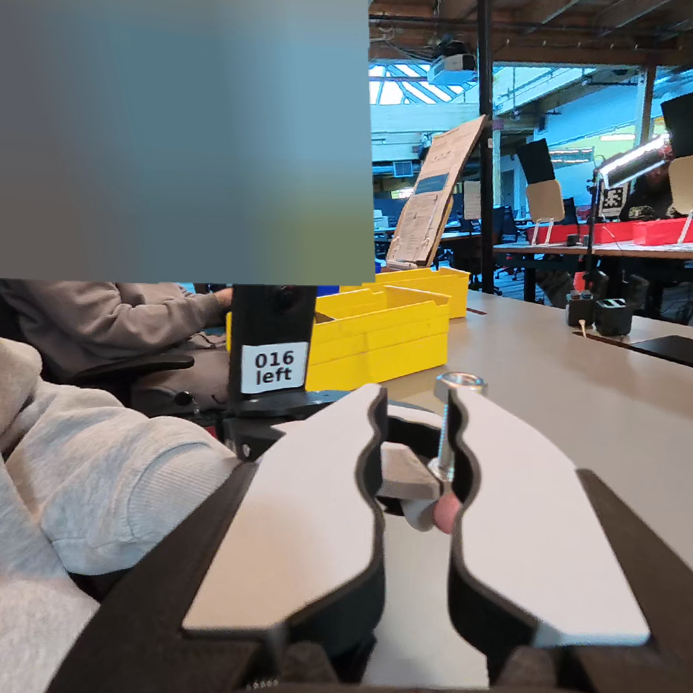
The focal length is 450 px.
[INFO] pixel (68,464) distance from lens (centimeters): 32.9
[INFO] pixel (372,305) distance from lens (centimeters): 83.1
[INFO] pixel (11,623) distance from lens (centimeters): 25.3
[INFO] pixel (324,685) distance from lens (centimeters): 5.2
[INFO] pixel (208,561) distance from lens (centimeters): 7.4
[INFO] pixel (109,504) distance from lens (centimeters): 29.9
